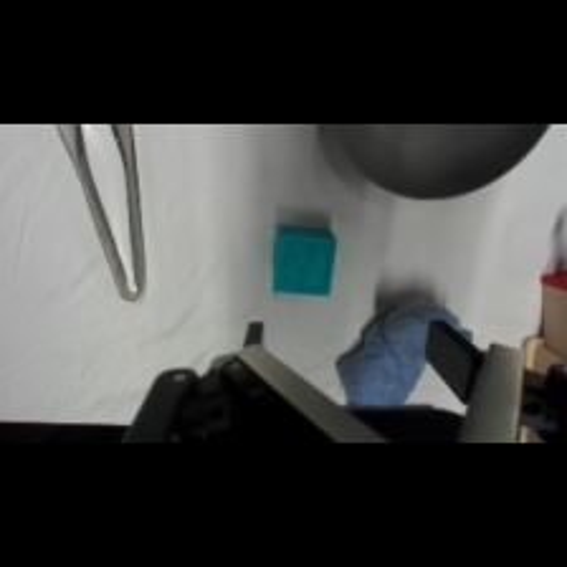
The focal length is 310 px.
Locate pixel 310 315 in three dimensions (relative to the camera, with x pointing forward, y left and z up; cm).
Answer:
(35.6, -3.0, -3.2)

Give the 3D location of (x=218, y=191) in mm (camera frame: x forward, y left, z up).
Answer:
(313, 67, 99)

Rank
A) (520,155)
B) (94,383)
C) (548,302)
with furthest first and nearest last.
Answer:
(94,383), (548,302), (520,155)

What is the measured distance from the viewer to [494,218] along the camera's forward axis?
1.041 ft

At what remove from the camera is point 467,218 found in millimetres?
318

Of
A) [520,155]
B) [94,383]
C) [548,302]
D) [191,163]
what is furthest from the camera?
[94,383]

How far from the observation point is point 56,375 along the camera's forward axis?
387mm

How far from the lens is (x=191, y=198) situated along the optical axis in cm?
31.6

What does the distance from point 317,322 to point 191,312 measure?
0.486ft

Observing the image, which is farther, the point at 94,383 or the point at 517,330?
the point at 94,383

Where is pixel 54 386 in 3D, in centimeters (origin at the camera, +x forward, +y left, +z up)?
(39.2, 29.5, -12.7)

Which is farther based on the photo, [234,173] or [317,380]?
[317,380]

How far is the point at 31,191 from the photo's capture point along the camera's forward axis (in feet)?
1.035

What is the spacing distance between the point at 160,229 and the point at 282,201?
133mm

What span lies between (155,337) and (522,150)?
0.404 m

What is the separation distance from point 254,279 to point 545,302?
0.326 m

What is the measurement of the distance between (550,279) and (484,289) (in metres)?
0.065

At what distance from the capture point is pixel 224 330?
1.192 feet

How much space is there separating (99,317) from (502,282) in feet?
1.513

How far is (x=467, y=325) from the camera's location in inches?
14.02

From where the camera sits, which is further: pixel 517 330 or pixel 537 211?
pixel 517 330

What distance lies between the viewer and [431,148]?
0.291 metres

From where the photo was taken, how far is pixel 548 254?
0.328 meters
